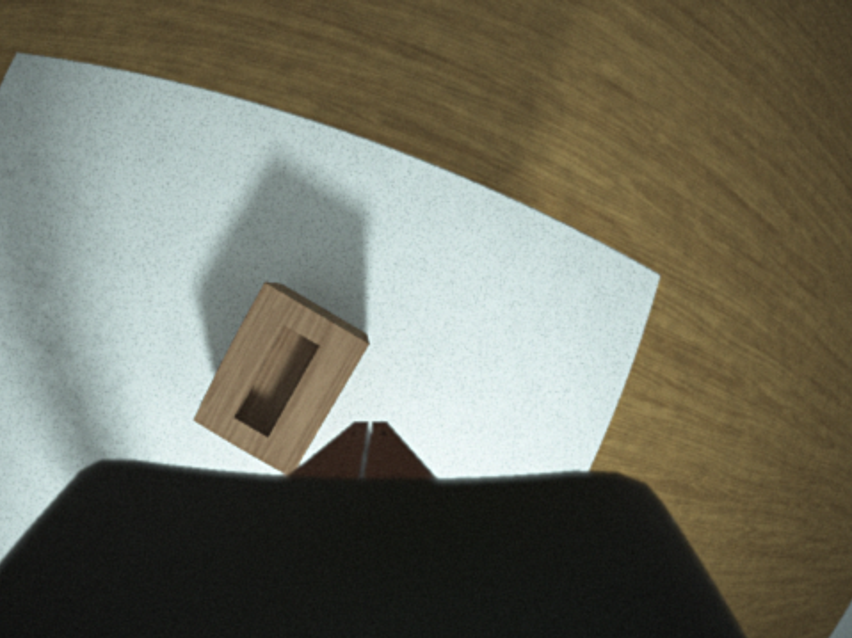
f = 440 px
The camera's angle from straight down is 10 deg.
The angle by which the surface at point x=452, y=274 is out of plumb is 90 deg.
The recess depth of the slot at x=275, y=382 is 21mm.
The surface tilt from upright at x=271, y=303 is 90 deg.
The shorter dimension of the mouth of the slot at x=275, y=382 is 32mm.
